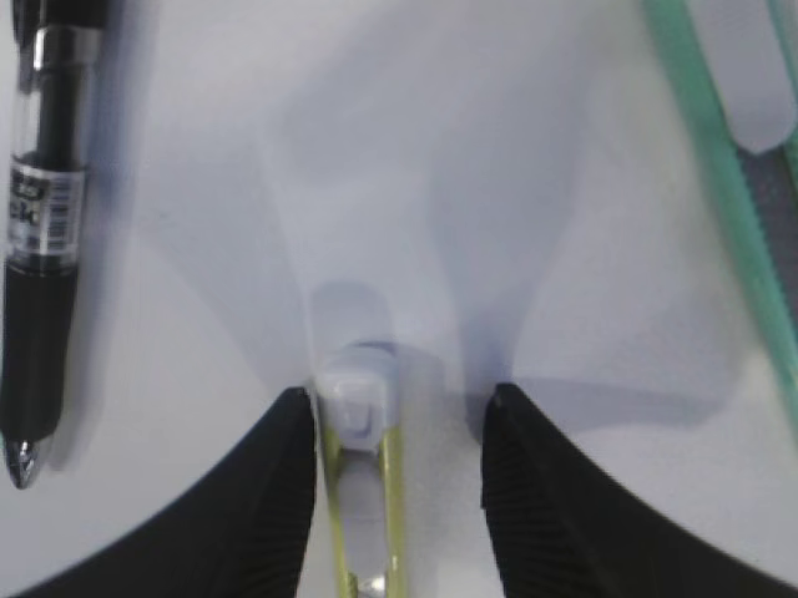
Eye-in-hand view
Prompt: up or down in the picture so the gripper points at the black pen near (44, 236)
Response: up

Prompt: Pick whichever of the teal pen-like stick near (736, 211) and the yellow-green knife near (360, 498) is closer to the fingertips.
Response: yellow-green knife

Prompt: State the lateral offset of the black pen near (44, 236) with respect to the gripper tips. Report lengths in metres.
Response: left by 0.06

